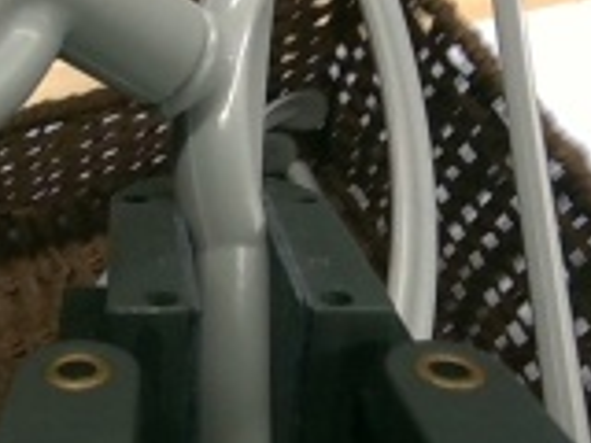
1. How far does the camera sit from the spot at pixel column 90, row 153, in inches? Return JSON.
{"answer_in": 12.3}
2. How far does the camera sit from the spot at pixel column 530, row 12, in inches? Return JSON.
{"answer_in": 20.3}
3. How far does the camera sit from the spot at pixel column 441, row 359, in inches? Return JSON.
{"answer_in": 3.1}
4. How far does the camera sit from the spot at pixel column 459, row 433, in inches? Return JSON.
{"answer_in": 2.7}
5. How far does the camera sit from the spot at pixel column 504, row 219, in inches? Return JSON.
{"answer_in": 11.1}
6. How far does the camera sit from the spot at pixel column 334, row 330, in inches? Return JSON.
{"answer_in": 3.2}
